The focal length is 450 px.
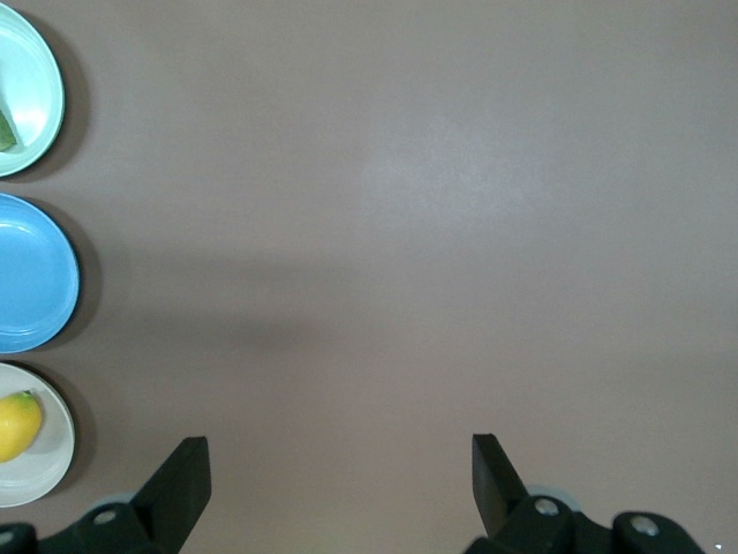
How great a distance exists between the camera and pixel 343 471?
611 millimetres

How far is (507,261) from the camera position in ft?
1.866

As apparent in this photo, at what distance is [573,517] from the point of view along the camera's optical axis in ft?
0.333

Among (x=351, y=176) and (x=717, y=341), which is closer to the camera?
(x=351, y=176)

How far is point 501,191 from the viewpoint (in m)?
0.555

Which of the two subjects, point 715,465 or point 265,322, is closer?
point 265,322

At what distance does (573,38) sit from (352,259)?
0.375 metres

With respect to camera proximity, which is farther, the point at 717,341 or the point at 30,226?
the point at 717,341

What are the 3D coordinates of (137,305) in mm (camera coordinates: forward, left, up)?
(571, 301, -34)

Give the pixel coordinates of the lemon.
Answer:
(15, 424)

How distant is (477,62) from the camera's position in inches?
20.88

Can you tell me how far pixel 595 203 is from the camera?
55.8 cm

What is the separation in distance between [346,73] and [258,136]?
0.130 metres

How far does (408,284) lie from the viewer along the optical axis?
57.2cm

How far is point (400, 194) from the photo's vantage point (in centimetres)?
55.4

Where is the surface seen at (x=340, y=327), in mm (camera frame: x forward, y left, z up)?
(579, 40, -63)

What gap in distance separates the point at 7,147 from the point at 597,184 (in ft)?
2.344

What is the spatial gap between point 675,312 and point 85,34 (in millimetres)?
809
